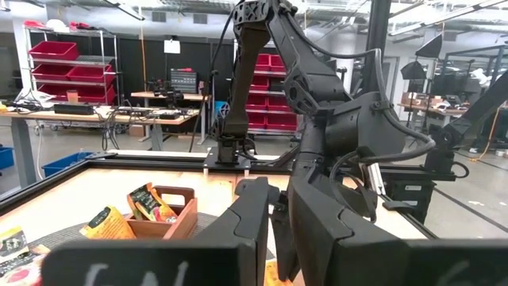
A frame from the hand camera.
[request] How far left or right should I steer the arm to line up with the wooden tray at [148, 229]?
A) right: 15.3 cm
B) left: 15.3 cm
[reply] B
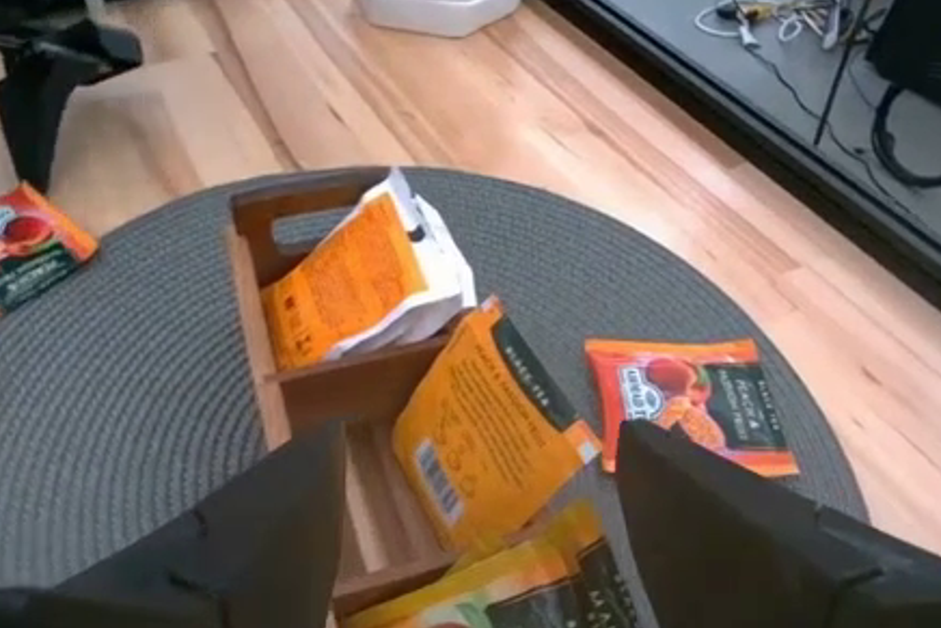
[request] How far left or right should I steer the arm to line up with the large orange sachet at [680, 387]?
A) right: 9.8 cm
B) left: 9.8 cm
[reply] A
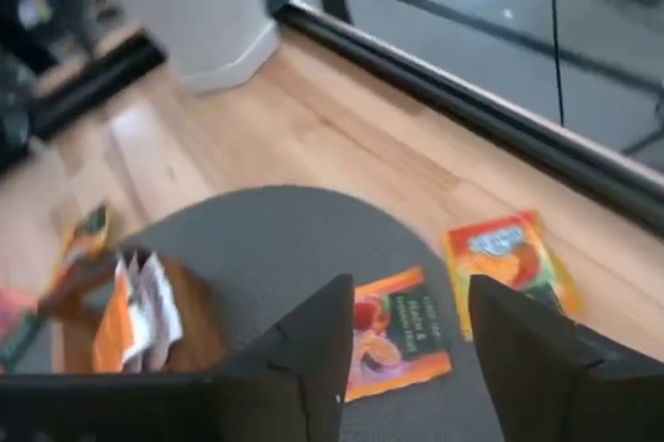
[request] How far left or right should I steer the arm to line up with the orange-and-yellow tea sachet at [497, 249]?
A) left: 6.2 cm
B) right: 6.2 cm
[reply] B
